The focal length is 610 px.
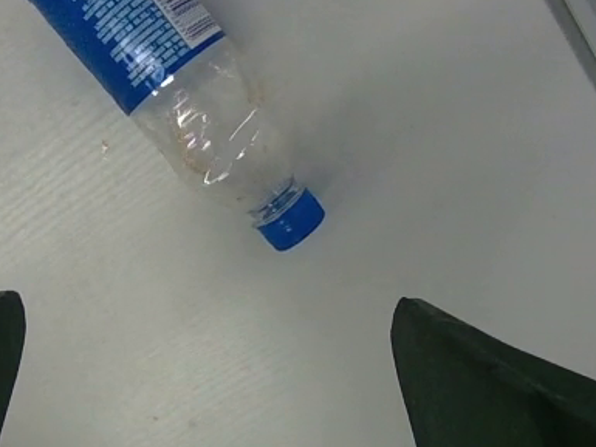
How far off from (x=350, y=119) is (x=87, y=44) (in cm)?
13.3

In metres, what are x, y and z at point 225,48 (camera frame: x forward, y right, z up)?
(0.269, -0.033, 0.078)

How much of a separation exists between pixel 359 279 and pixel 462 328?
0.202 metres

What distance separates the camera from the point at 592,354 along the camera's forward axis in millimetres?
343

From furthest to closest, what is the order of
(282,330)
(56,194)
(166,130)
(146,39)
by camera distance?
(282,330)
(56,194)
(166,130)
(146,39)

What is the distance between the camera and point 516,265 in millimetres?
331

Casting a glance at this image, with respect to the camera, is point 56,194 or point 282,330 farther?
point 282,330

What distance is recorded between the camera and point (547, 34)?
0.316m

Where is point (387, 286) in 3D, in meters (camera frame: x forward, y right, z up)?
(0.325, 0.046, -0.033)

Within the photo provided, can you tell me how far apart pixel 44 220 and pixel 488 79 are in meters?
0.234

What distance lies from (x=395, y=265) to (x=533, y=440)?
23.7 centimetres

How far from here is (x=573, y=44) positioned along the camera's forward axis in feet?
1.049

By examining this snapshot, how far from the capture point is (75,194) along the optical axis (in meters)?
0.300

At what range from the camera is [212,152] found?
0.277 m

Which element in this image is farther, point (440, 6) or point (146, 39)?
point (440, 6)

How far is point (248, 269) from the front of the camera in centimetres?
31.6

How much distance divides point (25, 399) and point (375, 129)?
23.3cm

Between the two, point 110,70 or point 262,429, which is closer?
point 110,70

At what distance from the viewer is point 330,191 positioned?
31.4 centimetres

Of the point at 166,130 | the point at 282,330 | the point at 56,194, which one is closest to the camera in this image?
the point at 166,130

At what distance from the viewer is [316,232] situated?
316 millimetres

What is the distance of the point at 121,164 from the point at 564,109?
223mm

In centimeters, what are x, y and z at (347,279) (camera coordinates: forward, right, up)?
(32.2, 2.5, -2.9)
